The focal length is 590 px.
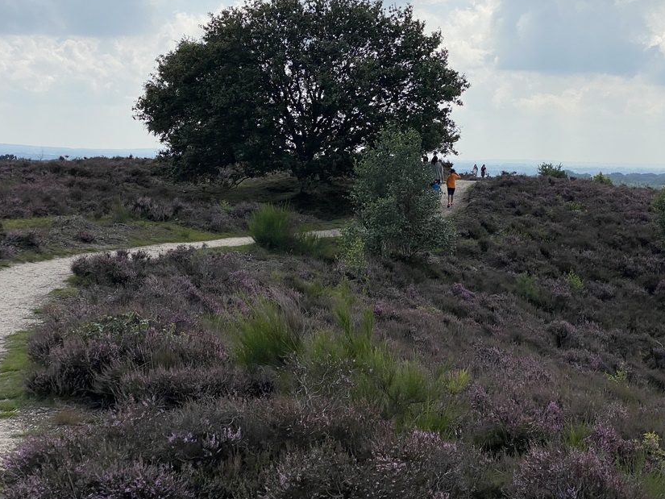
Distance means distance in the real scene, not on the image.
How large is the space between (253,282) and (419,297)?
18.9ft

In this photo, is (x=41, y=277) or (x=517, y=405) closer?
(x=517, y=405)

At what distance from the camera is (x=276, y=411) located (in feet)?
15.4

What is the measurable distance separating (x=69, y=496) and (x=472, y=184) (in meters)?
36.3

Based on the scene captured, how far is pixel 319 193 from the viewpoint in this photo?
31745 mm

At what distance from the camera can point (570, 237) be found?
27120mm

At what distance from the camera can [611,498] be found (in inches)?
164

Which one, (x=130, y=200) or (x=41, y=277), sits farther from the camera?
(x=130, y=200)

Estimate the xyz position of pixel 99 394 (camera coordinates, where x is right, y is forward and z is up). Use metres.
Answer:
(-2.59, 6.58, -1.61)

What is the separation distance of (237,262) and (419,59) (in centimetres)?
1939

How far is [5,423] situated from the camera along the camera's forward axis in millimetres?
5849

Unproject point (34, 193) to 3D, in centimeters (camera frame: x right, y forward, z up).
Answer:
(-1240, 2431, 235)

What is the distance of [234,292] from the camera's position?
12.2m

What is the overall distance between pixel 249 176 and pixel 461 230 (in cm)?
1134

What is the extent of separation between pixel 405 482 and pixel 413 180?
1716 cm

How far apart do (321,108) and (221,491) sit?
88.3 ft

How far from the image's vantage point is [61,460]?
417cm

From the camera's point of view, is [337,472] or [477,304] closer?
[337,472]

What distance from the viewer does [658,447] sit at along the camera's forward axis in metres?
6.76

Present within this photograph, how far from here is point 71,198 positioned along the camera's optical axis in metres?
24.7

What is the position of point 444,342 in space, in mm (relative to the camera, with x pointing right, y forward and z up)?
(2391, 12785, -1975)

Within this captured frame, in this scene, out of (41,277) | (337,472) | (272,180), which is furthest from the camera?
(272,180)

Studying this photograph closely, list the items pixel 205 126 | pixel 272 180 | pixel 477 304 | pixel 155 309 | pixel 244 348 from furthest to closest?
1. pixel 272 180
2. pixel 205 126
3. pixel 477 304
4. pixel 155 309
5. pixel 244 348
